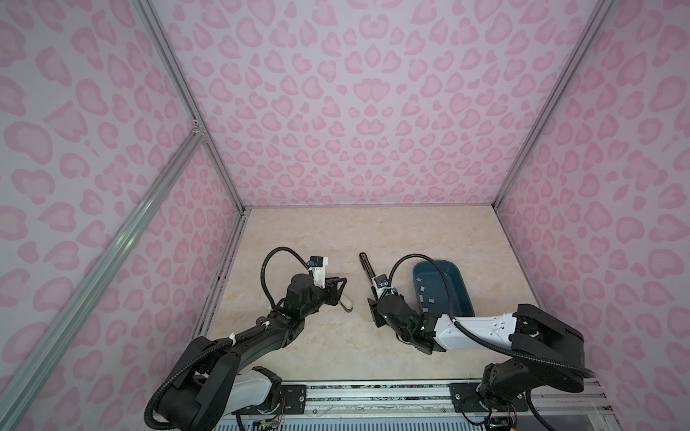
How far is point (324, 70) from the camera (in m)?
0.848
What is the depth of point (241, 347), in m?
0.490
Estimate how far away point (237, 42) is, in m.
0.784
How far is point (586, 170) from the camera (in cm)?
80.5
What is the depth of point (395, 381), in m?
0.785
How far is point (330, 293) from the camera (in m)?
0.764
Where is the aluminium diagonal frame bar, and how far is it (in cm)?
(91, 286), 54.3 cm
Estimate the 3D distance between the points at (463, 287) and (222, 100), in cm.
102.5
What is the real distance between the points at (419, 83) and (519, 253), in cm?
77.6
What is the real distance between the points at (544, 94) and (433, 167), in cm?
42.0
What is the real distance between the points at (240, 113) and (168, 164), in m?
0.296
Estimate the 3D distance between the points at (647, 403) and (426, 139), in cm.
95.2
